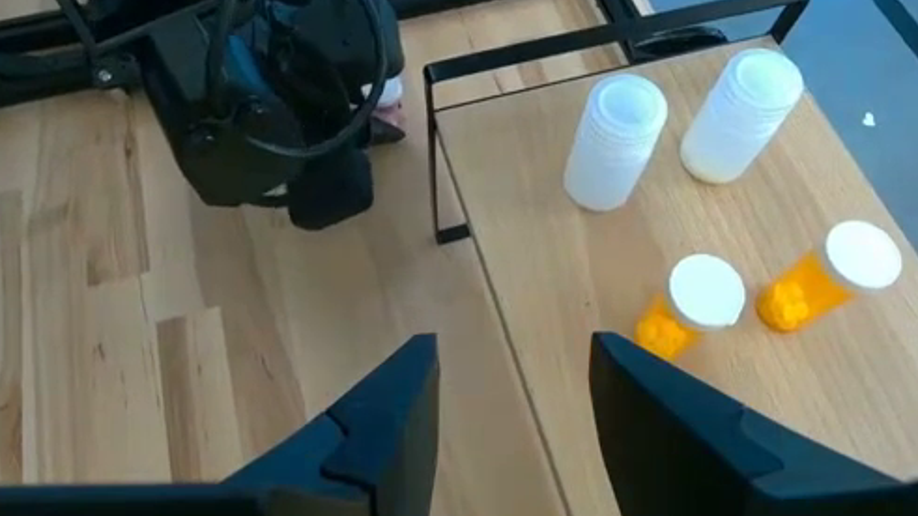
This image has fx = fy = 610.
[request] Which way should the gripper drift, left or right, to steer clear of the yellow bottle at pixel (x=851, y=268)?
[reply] left
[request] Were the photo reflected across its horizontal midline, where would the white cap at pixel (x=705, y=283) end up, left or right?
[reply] right
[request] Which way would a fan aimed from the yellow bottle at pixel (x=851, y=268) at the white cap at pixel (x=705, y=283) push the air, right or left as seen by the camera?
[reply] left
